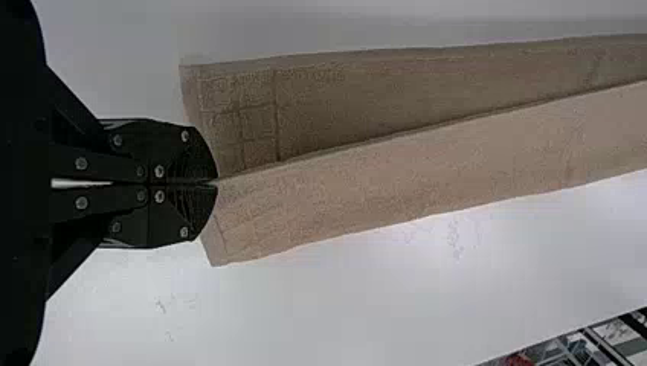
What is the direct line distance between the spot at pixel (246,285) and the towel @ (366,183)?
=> 16.7 centimetres
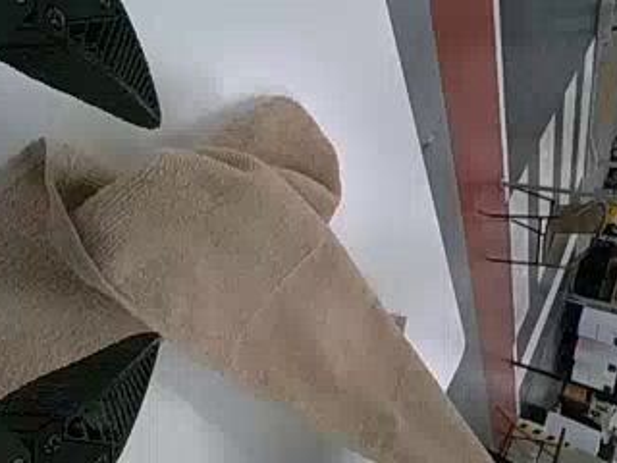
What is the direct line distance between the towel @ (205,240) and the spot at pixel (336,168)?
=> 13.7 centimetres
